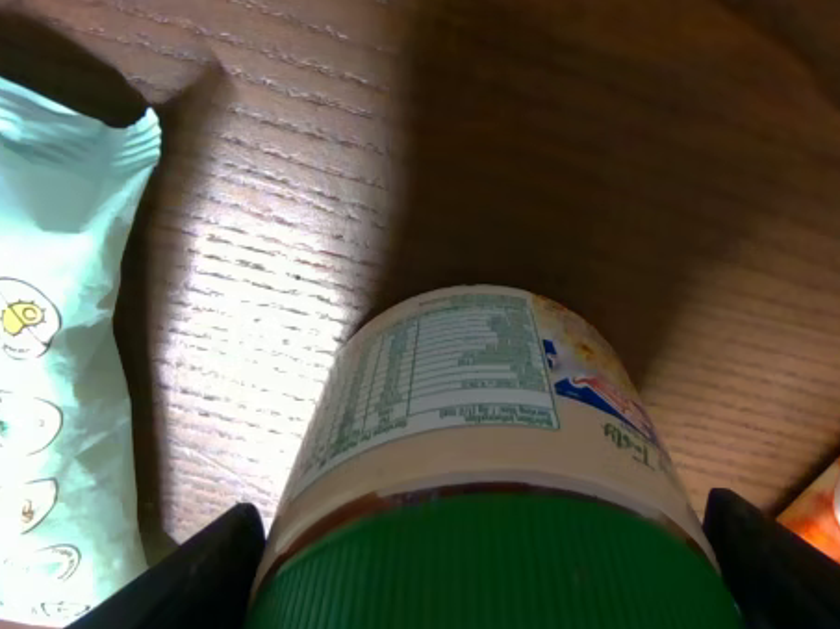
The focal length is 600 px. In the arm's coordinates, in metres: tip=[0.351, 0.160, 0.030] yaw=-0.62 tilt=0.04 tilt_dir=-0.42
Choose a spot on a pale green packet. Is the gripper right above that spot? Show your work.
Pale green packet: pixel (19, 177)
Spot straight below the gripper: (464, 405)
Offset right in the picture ~ -0.068 m
Offset up in the picture ~ 0.055 m
Picture right, in the arm's axes = (cos(yaw), sin(yaw)) = (cos(-0.62), sin(-0.62)) = (0.814, -0.581)
Picture up, in the arm's axes = (-sin(yaw), cos(yaw)) = (0.581, 0.814)
Move = offset right * picture right + offset up * picture up = -0.068 * (0.814, -0.581) + 0.055 * (0.581, 0.814) = (-0.023, 0.084) m
Goal = tip + move = (0.351, 0.160) + (-0.023, 0.084) = (0.328, 0.244) m
Length of the move = sqrt((-0.023)**2 + 0.084**2) = 0.087 m
Lined up (within 0.02 m)? 0.087 >= 0.02, so no
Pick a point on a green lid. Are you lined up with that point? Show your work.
Green lid: pixel (468, 579)
Spot straight below the gripper: (464, 405)
Offset right in the picture ~ -0.002 m
Offset up in the picture ~ 0.022 m (measured in the arm's xy plane; from this camera angle, the point appears below the landing spot)
Picture right, in the arm's axes = (cos(yaw), sin(yaw)) = (cos(-0.62), sin(-0.62)) = (0.814, -0.581)
Picture up, in the arm's axes = (-sin(yaw), cos(yaw)) = (0.581, 0.814)
Move = offset right * picture right + offset up * picture up = -0.002 * (0.814, -0.581) + 0.022 * (0.581, 0.814) = (0.011, 0.019) m
Goal = tip + move = (0.351, 0.160) + (0.011, 0.019) = (0.362, 0.179) m
Length of the move = sqrt(0.011**2 + 0.019**2) = 0.022 m
Lined up (within 0.02 m)? 0.022 >= 0.02, so no
